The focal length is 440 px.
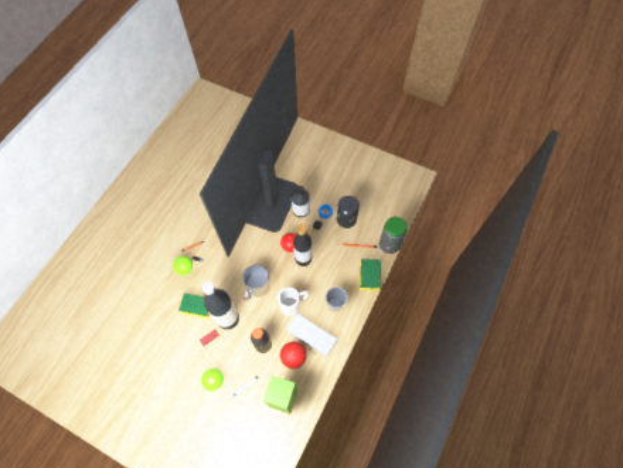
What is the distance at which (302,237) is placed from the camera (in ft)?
4.443

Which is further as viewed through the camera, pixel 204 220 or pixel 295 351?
pixel 204 220

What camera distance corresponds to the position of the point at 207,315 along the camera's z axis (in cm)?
142.0

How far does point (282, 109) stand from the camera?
1445 mm

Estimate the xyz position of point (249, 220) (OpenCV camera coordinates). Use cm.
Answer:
(-22.5, -4.8, 159.4)

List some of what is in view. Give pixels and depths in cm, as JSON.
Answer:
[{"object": "bottle", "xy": [302, 246], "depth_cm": 138.7}, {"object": "box", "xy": [281, 394], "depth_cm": 114.2}, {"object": "monitor", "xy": [255, 159], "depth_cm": 134.7}]

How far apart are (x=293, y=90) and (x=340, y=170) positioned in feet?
1.172

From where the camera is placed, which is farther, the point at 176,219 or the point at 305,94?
the point at 305,94

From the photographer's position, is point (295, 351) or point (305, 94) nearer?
point (295, 351)

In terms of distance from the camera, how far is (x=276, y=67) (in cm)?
128.0

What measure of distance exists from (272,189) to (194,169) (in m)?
0.380

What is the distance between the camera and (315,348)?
1.376 meters

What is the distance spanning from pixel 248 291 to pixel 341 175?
1.936 feet

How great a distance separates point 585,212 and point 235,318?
1989 mm

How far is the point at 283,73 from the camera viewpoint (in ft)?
4.432

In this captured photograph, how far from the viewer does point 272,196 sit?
5.086ft

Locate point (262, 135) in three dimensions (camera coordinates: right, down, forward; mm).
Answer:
(-149, -295, 1341)

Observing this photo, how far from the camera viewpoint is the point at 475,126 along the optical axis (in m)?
2.629
